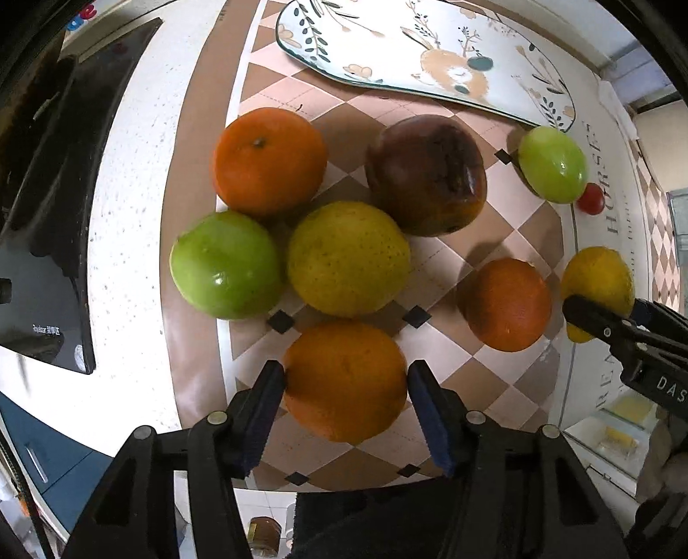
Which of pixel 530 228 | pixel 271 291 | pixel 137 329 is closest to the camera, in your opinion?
pixel 271 291

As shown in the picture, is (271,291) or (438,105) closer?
(271,291)

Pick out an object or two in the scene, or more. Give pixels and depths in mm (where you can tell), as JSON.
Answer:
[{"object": "green apple", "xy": [226, 264], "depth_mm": 108}, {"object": "deep orange fruit", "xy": [507, 303], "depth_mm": 123}, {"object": "yellow-green citrus", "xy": [347, 257], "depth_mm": 108}, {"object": "black cooktop", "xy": [39, 207]}, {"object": "dark bruised fruit", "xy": [426, 174], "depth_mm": 104}, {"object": "checkered mat", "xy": [496, 374], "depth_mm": 168}]

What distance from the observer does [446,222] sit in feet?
0.384

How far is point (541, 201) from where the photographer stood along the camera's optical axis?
0.565 feet

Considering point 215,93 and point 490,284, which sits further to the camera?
point 215,93

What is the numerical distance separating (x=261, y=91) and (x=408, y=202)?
14.3cm

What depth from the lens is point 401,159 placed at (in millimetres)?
107

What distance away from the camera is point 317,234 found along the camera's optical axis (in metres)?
0.110

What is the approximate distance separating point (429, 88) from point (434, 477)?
29.9 cm

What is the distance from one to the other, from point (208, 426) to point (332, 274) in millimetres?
74

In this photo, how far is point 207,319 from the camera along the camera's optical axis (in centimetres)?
15.4

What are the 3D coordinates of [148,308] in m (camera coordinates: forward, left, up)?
(0.151, 0.136, -0.018)

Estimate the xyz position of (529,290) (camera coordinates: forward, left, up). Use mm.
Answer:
(120, -99, -4)

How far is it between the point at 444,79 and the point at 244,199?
18.0 cm

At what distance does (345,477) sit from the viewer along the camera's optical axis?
0.159 metres

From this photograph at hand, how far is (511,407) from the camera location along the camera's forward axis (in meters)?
0.169

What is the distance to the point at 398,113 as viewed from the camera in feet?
0.537
